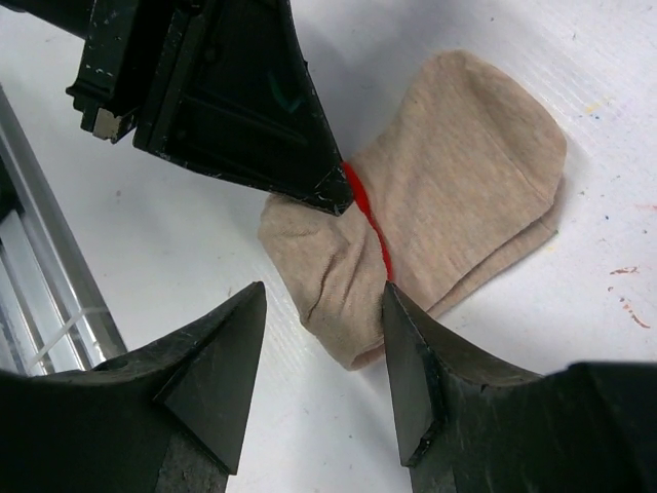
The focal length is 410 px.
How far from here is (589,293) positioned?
0.15 m

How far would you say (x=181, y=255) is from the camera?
228 millimetres

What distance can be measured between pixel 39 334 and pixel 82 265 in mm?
54

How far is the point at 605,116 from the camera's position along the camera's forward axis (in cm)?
16.0

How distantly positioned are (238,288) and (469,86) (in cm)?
14.6

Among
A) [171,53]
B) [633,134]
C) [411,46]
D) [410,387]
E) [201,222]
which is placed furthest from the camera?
[201,222]

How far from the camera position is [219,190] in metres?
0.22

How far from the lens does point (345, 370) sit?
186mm

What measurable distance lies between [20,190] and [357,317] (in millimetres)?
270

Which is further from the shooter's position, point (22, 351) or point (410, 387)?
point (22, 351)

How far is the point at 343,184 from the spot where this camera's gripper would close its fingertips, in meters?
0.05

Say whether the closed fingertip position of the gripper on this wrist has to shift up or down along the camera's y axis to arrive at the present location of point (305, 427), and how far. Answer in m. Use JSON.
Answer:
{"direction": "down", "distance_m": 0.069}

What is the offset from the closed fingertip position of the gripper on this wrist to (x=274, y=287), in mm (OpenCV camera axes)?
(-26, 3, 55)

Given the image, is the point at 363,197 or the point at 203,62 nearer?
the point at 203,62

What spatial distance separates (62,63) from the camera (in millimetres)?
286

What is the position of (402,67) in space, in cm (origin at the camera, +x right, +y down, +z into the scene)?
(3.2, -8.5, 19.2)

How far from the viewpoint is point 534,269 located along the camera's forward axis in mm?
163

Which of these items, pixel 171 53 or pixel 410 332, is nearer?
pixel 410 332

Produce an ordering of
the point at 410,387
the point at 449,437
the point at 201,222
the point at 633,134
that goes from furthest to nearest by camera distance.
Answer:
the point at 201,222
the point at 633,134
the point at 410,387
the point at 449,437

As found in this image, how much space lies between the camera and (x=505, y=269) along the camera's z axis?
167 mm

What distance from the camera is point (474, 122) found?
167 millimetres

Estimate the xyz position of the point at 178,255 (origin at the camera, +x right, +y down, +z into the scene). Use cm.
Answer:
(-9.0, 0.6, 22.9)

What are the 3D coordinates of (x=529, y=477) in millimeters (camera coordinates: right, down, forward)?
(20, 24, 42)

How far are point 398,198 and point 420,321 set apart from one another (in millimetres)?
84

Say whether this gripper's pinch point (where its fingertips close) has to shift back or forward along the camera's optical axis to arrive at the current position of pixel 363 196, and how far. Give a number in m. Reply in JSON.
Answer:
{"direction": "forward", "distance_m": 0.032}

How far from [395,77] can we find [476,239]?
88 mm

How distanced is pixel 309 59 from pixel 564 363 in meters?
0.19
